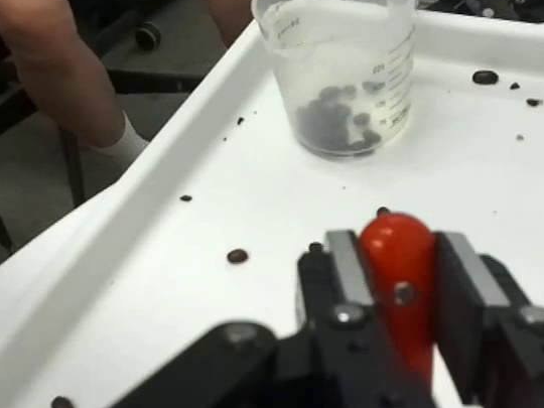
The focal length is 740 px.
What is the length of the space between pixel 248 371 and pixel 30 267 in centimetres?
30.0

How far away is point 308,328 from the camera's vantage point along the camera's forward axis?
132mm

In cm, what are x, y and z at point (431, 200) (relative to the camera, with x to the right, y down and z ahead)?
(7.9, -0.2, 36.7)

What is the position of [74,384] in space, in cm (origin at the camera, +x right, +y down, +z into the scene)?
(-8.9, 8.1, 33.1)

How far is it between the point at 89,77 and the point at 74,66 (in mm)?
37

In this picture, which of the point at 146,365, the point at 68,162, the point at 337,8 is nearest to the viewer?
the point at 146,365

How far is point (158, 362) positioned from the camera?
33.0 cm

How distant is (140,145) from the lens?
1.249 m

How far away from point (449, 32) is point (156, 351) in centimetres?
24.8

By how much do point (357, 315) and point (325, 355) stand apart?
0.040 feet

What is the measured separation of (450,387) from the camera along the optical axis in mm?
296

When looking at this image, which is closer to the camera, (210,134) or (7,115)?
(210,134)

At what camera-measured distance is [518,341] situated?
0.124 m

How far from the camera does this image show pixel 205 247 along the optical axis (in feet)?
1.222

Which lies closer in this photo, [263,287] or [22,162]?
[263,287]

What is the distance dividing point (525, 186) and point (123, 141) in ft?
2.980

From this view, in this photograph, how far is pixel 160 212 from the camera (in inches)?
15.38

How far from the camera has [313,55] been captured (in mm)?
354

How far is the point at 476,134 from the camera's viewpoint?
395 millimetres

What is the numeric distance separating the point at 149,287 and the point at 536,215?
0.615ft

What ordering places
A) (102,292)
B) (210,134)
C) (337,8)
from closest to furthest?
1. (102,292)
2. (337,8)
3. (210,134)

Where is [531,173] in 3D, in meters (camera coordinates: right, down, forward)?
(0.128, -0.015, 0.368)

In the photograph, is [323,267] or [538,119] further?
[538,119]
